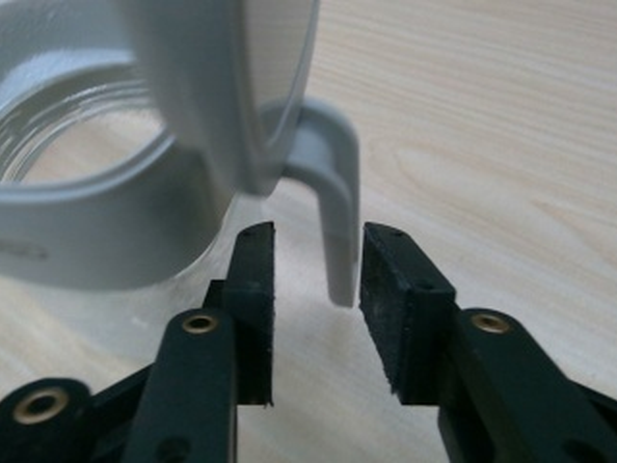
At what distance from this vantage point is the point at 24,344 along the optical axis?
16.2cm

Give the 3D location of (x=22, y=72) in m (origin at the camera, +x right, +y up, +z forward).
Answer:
(-0.082, 0.046, 0.115)

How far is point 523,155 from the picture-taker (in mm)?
218

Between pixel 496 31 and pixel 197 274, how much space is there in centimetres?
25.1

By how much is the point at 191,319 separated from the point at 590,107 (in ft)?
0.838

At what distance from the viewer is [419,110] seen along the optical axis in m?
0.239

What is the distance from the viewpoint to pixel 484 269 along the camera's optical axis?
18.0cm

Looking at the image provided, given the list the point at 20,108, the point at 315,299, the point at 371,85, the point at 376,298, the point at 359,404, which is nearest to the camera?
the point at 376,298

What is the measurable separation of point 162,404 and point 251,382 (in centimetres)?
2.7

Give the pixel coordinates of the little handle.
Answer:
(338, 205)

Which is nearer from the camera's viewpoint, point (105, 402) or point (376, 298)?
point (105, 402)

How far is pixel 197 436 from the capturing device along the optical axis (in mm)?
48

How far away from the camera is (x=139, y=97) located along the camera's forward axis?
0.135m

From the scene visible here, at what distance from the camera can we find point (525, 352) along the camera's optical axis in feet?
0.215

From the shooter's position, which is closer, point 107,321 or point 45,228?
point 45,228

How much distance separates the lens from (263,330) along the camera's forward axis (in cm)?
7.5

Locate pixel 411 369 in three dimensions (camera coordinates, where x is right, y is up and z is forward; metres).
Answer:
(0.019, -0.025, 0.078)

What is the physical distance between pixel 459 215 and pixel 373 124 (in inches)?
2.82
